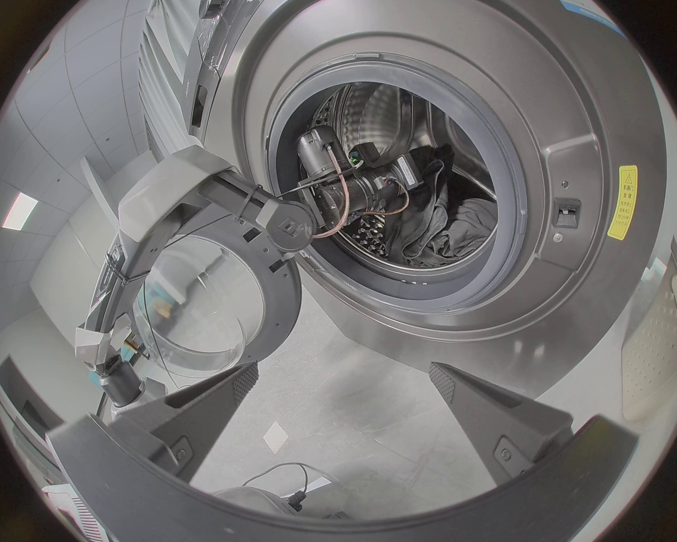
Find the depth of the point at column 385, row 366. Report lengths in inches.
20.6
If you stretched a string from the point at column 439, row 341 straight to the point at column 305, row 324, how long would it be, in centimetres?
67.3
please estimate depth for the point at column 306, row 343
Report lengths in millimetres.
757
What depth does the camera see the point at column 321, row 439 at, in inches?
16.7
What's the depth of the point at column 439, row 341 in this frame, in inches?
11.1
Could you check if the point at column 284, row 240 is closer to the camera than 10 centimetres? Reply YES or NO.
NO
